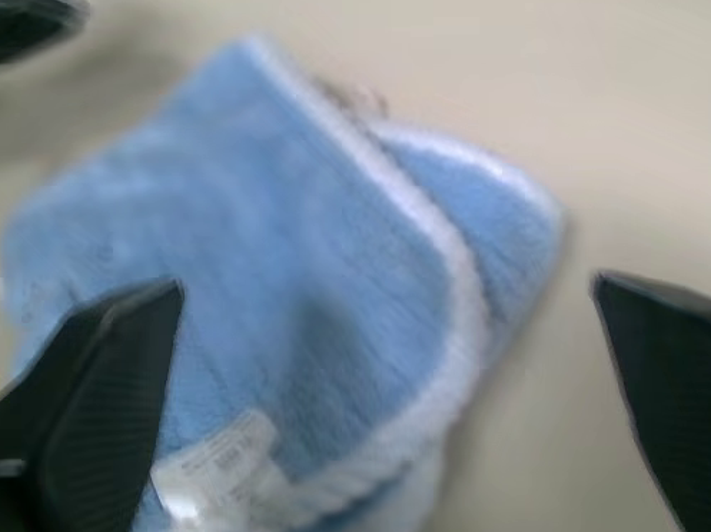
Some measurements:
- Judge whether the spot at (441, 521) lies more than 80 mm away from the camera.
- yes
- the depth at the spot at (255, 153)?
- approximately 188 mm
- Straight-line distance, the spot at (146, 293) to the spot at (441, 521)?
- approximately 77 mm
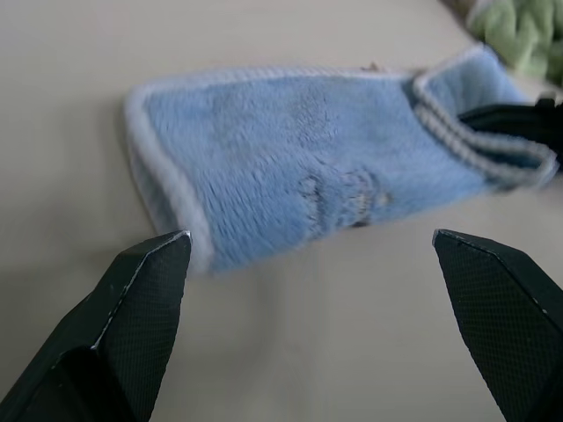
- Judge whether the spot at (518, 36) lies more than 300 mm away from the camera.
- yes
- the depth at the spot at (446, 20)?
- approximately 484 mm
- Straight-line distance, the spot at (446, 20) to the spot at (214, 98)?
- approximately 472 mm
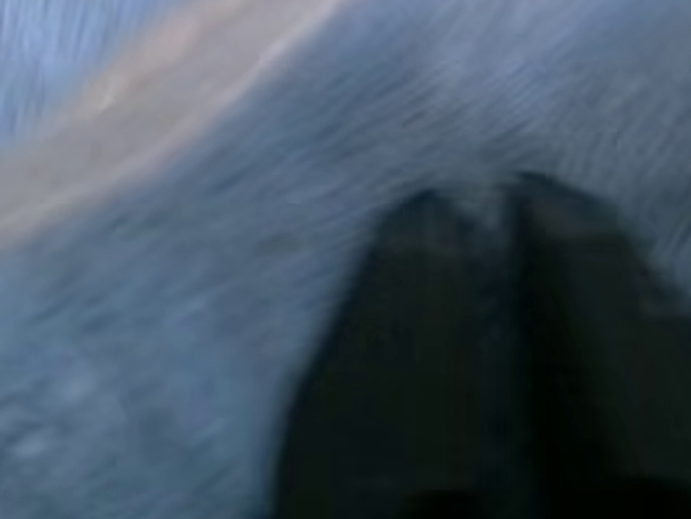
- Judge whether the spot at (182, 504) lies more than 50 mm away from the camera.
- yes
- the depth at the spot at (336, 455)?
- approximately 65 mm
- Straight-line distance, the spot at (580, 376) to the spot at (526, 336)?
- approximately 9 mm
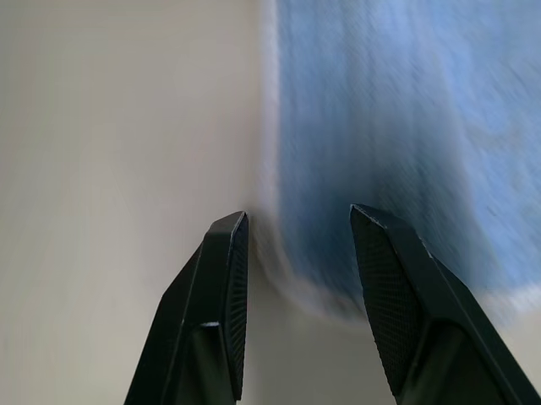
- Judge whether the spot at (248, 272) lies more than 160 mm away from the camera.
- no
- the depth at the spot at (275, 251)?
- approximately 100 mm
- Straight-line distance, the spot at (314, 188) to the spot at (248, 272)?
- approximately 34 mm
